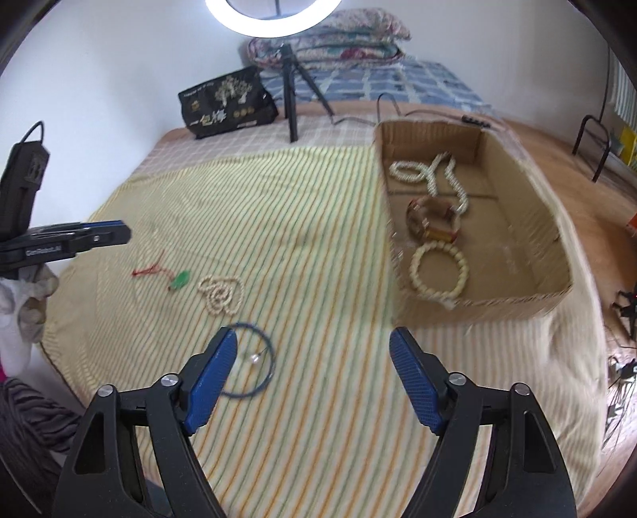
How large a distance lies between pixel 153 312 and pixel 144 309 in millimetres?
19

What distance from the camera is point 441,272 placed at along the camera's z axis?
0.203 m

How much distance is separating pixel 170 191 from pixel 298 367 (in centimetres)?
39.9

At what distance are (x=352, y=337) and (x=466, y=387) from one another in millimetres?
137

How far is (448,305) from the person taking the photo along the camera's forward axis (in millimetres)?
135

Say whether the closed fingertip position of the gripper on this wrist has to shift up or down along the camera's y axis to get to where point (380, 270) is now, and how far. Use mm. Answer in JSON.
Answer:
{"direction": "up", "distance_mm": 31}

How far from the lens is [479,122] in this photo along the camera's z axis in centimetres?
37.0

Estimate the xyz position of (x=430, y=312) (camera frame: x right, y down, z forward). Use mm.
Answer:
(81, 33, 154)

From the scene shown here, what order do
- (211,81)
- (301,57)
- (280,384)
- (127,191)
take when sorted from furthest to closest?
(301,57) → (127,191) → (211,81) → (280,384)

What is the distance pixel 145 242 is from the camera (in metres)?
0.321

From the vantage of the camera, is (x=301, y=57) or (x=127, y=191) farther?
(x=301, y=57)

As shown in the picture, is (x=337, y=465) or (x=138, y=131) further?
(x=138, y=131)

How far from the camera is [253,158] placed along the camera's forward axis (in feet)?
1.279

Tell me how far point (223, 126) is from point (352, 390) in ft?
1.943

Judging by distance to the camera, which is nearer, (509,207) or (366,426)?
(366,426)

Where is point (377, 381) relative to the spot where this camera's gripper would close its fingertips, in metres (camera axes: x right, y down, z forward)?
(0.048, 0.054, 0.041)

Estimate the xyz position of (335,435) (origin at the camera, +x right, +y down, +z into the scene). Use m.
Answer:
(0.016, 0.128, 0.152)

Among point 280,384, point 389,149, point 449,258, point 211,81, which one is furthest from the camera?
point 211,81

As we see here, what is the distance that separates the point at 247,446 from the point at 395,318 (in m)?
0.161

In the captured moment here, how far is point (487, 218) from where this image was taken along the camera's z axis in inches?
9.06

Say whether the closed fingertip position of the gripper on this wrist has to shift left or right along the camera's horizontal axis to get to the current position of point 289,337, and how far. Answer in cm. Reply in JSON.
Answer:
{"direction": "left", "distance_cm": 2.2}

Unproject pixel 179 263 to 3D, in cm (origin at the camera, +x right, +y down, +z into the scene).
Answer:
(-17.0, -0.2, 28.0)

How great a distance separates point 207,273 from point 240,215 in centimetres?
8.9

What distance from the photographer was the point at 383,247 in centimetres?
24.0

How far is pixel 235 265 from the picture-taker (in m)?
0.260

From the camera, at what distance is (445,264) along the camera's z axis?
206 mm

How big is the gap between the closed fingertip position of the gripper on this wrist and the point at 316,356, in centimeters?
7.3
